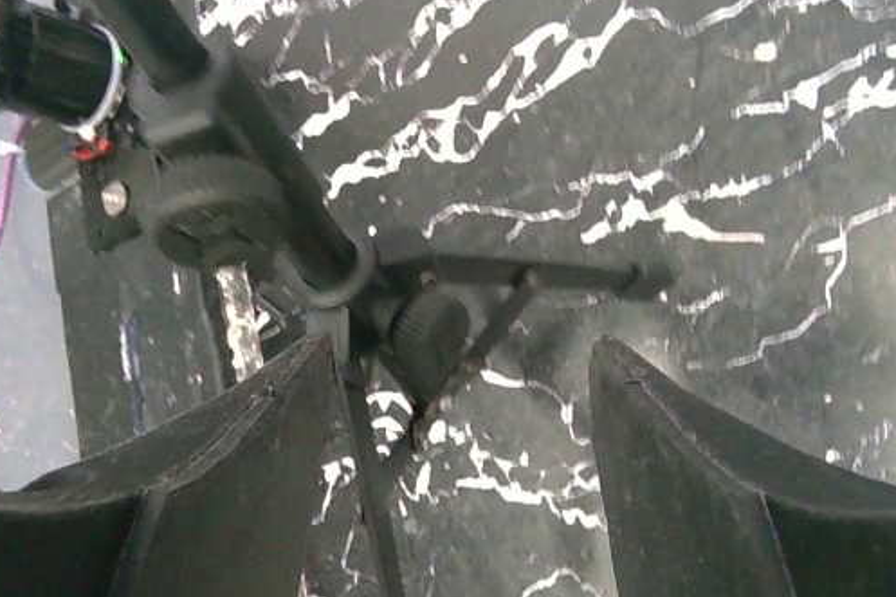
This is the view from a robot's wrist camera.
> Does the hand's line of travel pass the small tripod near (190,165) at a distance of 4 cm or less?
no
